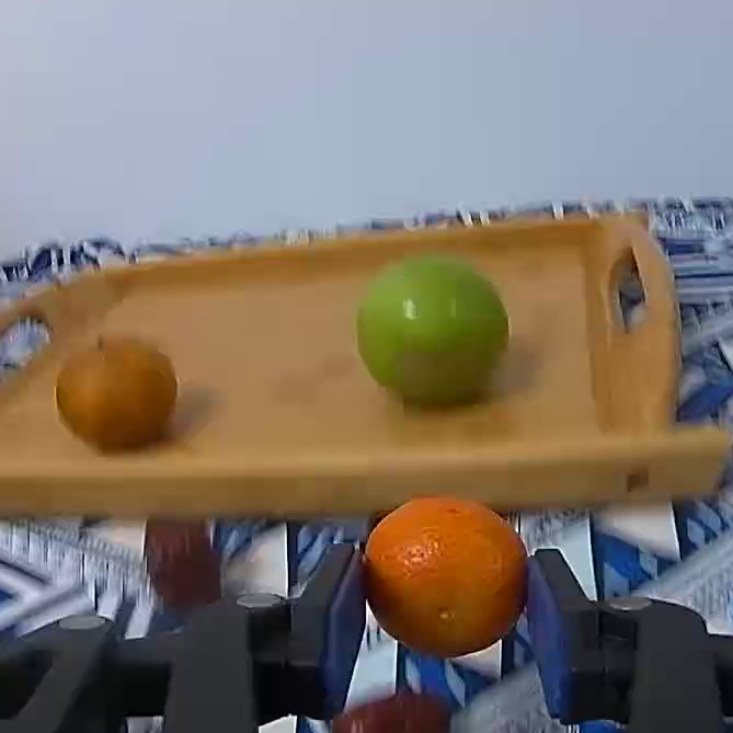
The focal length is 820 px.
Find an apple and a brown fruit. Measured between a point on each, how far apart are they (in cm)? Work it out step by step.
Apple: pixel (432, 329), depth: about 30.4 cm
Brown fruit: pixel (117, 394), depth: about 31.0 cm
Difference across the image: about 12.9 cm
Depth difference = 31.0 - 30.4 = 0.6 cm
Total distance = sqrt(difference across the image^2 + depth difference^2) = sqrt(12.9^2 + 0.6^2) = 12.9 cm
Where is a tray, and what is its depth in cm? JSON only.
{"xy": [282, 474], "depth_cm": 27.2}
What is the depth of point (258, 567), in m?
0.27
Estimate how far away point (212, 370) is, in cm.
39.2
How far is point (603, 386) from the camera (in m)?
0.32
